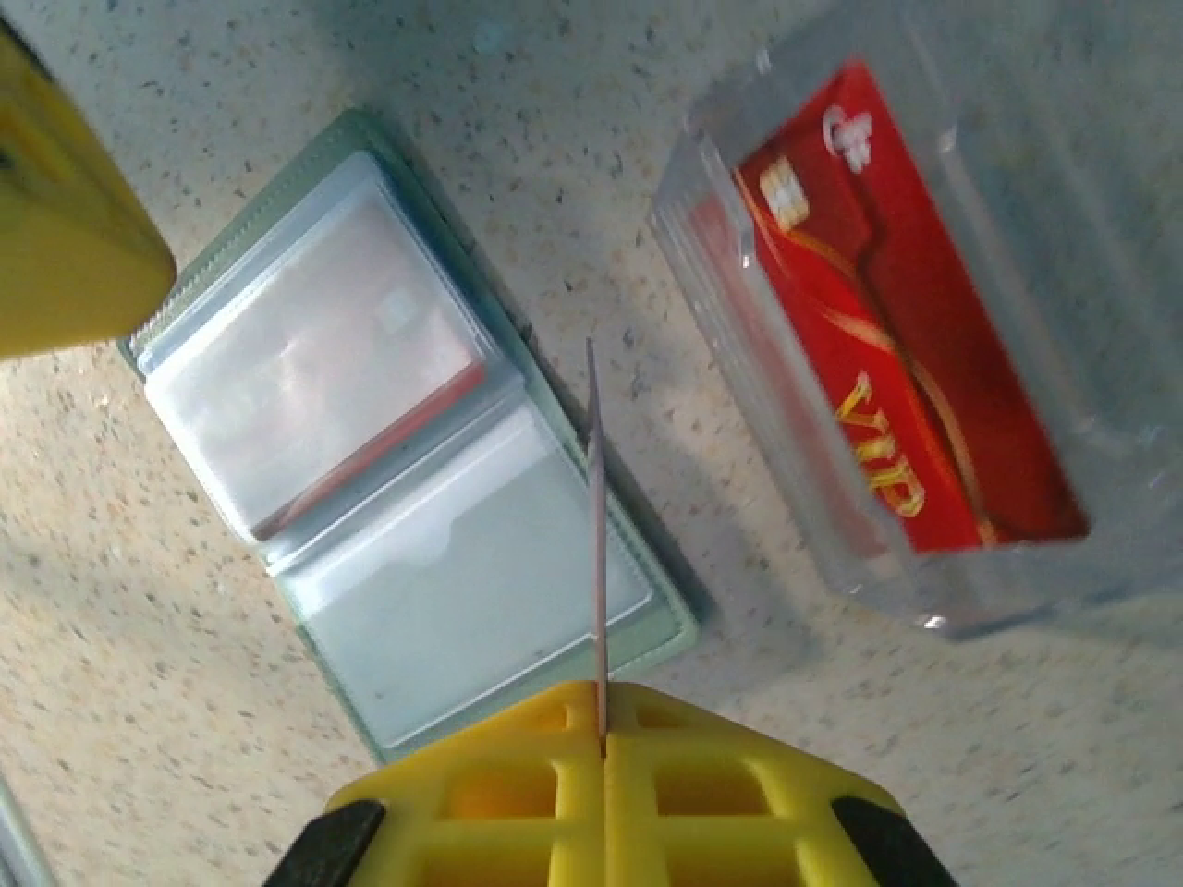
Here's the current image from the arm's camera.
Taking its longest dimension, the half-drawn red credit card near (856, 254) measures about 84 millimeters.
The estimated depth of the half-drawn red credit card near (856, 254) from the camera is 127 millimeters.
